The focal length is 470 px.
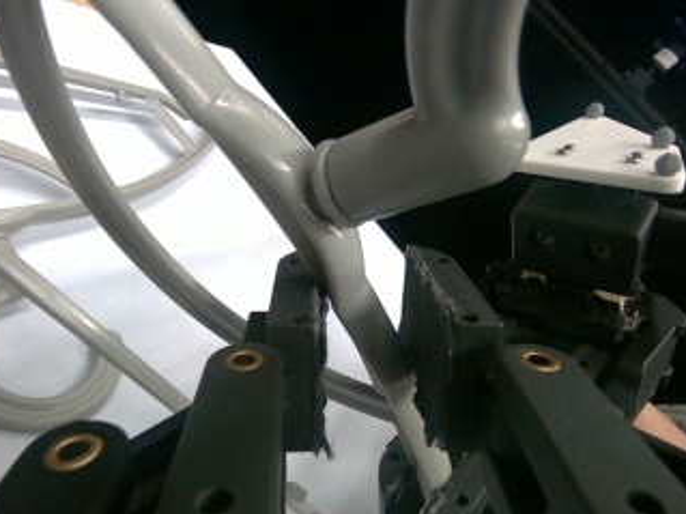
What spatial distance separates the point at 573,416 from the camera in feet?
0.199

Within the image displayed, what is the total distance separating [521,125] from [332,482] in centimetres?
22.4

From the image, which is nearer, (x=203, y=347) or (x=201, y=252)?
(x=203, y=347)

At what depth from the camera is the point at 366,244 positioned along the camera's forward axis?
45.2 cm

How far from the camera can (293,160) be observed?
0.088m

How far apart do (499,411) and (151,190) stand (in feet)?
0.853

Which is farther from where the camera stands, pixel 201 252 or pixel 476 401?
pixel 201 252

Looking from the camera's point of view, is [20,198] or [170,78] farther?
[20,198]

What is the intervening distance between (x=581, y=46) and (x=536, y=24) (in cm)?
11.3

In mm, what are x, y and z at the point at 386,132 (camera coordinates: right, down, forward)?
(7, -22, 81)

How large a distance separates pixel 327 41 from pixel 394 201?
4.248ft

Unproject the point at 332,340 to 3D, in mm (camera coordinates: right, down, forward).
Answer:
(-8, 58, 322)

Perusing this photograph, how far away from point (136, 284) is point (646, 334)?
22.2 centimetres

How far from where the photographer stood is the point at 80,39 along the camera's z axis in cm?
33.4

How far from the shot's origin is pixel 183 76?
0.078m

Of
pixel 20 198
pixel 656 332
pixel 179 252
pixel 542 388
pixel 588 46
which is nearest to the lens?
pixel 542 388

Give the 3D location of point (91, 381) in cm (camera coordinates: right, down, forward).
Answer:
(-10.2, 5.1, 18.4)

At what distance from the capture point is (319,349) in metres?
0.085

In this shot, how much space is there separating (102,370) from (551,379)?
0.180 m

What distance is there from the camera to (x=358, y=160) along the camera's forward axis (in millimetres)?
84

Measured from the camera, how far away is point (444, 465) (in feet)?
0.409

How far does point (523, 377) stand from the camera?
69 millimetres

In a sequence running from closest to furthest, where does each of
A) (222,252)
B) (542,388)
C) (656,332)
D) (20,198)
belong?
1. (542,388)
2. (656,332)
3. (20,198)
4. (222,252)
